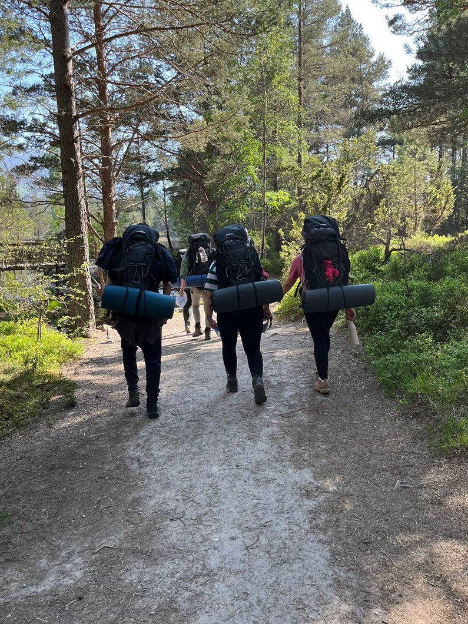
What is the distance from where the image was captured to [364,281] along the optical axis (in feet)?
29.2

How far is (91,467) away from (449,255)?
30.7ft

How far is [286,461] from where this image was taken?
344 cm

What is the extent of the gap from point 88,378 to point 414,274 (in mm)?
6562

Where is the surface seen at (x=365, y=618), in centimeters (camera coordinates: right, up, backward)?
(64, -151, -204)

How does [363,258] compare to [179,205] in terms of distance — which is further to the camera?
[179,205]

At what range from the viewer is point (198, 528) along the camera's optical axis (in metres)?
2.72

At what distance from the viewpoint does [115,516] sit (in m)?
2.87

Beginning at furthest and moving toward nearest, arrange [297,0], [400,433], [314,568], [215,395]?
[297,0] > [215,395] > [400,433] > [314,568]

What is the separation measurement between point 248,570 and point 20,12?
9416 mm

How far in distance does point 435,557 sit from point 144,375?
174 inches

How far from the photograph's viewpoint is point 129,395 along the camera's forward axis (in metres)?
4.65

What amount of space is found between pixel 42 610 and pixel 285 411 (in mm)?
2747

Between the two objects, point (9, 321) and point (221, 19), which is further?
point (9, 321)

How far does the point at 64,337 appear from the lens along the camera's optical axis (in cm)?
754

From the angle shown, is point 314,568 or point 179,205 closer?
point 314,568

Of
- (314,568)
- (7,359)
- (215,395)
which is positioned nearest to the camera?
(314,568)

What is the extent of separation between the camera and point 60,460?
3.64 meters

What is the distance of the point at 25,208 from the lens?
13.4m

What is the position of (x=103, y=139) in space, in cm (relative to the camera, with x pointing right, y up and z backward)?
(-425, 563, -1311)

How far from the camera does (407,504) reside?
2.83 metres

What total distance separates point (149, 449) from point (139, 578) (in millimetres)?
1457

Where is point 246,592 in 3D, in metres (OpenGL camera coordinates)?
(0.07, -1.50, -2.22)
